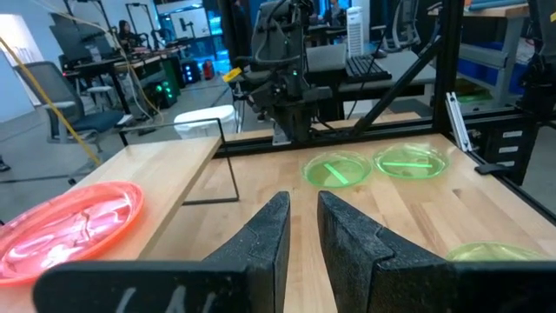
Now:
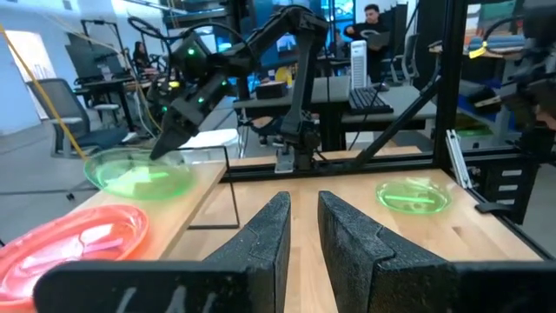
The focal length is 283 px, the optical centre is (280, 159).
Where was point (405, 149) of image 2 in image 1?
[403, 116]
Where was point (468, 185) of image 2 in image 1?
[468, 148]
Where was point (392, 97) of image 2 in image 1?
[389, 63]
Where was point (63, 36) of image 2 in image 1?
[47, 17]
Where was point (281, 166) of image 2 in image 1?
[278, 138]
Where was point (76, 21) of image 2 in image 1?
[59, 0]
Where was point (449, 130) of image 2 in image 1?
[449, 93]
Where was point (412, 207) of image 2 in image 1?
[411, 172]
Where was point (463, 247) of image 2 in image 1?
[463, 208]
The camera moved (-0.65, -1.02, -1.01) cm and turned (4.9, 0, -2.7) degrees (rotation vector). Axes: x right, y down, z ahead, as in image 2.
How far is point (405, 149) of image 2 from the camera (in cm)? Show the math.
In image 1: (403, 116)
Lens distortion: small
With the camera's turn undone = (403, 116) rotated by (-4.9, 0, 2.7) degrees = (403, 146)
Shift in y = 146 − 149 = -3 px, too small to triangulate
Estimated depth ≈ 85.6 cm
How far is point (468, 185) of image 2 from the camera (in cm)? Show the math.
In image 1: (468, 148)
Lens distortion: small
With the camera's turn undone = (468, 148) rotated by (-4.9, 0, 2.7) degrees = (468, 181)
Shift in y = 181 − 185 = -4 px, too small to triangulate
Estimated depth ≈ 63.9 cm
